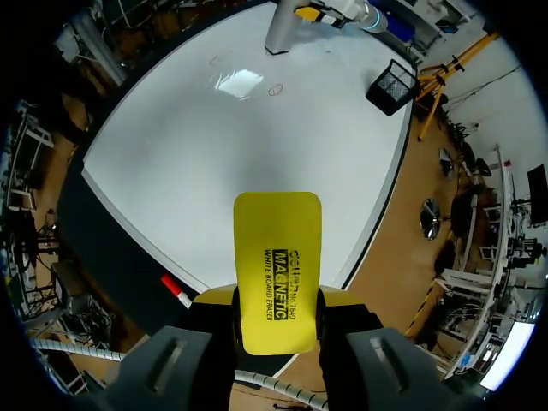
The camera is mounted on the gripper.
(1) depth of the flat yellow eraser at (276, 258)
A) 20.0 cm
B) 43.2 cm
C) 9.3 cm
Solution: C
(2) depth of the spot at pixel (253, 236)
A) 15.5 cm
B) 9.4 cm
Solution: B
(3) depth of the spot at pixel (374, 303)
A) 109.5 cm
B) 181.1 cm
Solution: A
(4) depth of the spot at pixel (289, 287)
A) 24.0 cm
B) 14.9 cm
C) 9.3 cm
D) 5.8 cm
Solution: C
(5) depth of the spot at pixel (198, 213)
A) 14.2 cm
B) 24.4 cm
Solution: B
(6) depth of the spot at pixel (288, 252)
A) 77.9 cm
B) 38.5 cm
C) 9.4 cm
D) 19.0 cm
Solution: C
